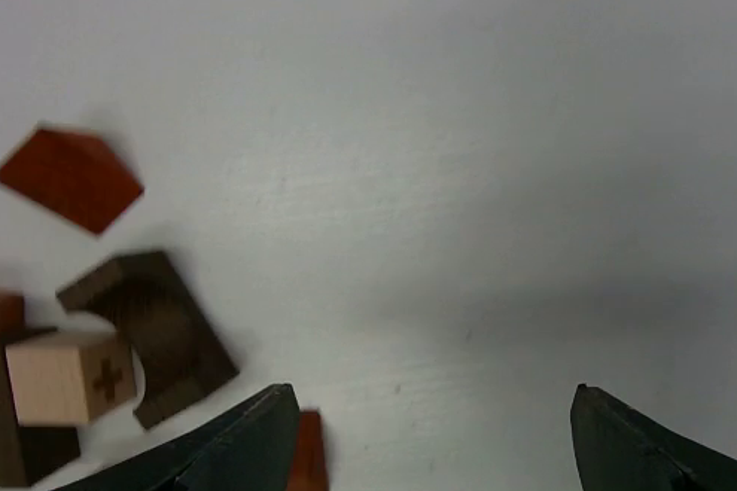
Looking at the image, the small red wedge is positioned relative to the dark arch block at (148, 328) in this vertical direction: down.
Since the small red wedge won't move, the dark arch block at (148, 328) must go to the right in the image to meet it.
